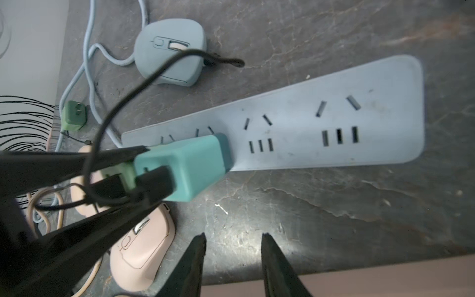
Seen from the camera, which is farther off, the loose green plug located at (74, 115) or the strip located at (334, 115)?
the loose green plug
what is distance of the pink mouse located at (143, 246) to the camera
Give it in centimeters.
approx. 16.2 centimeters
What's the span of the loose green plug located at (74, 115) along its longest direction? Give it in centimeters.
approx. 5.7 centimeters
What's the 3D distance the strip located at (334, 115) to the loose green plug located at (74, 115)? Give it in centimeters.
approx. 41.9 centimeters
